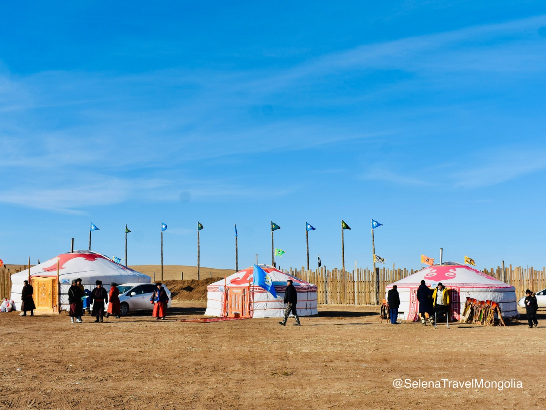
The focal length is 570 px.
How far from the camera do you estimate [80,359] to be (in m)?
11.3

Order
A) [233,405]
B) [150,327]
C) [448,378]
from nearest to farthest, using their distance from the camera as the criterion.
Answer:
1. [233,405]
2. [448,378]
3. [150,327]

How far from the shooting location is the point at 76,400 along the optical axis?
7579 mm

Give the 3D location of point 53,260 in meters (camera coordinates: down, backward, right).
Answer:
(2.67, -27.46, -10.53)

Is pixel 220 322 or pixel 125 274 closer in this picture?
pixel 220 322

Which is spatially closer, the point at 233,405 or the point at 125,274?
the point at 233,405

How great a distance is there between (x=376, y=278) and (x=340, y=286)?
226 cm

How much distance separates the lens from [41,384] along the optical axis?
28.5 ft

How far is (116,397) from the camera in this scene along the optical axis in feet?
25.5

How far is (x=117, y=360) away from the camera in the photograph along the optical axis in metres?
11.1

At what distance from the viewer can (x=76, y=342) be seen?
46.8ft

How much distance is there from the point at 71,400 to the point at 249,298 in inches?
598

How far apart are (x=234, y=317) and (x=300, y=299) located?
283 centimetres

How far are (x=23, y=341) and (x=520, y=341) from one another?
12.3 m

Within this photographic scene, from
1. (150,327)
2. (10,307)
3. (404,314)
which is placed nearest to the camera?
(150,327)

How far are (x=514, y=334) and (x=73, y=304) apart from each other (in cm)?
1444

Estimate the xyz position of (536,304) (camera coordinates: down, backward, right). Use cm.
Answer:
(313, -1783, 828)

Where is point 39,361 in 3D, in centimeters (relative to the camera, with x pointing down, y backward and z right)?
(300, -1099, -450)

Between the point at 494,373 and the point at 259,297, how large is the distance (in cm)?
1403

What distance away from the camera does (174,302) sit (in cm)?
3853

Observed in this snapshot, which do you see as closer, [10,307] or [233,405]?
[233,405]

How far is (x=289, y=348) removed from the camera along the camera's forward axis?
42.1 ft

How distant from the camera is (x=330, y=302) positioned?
106ft
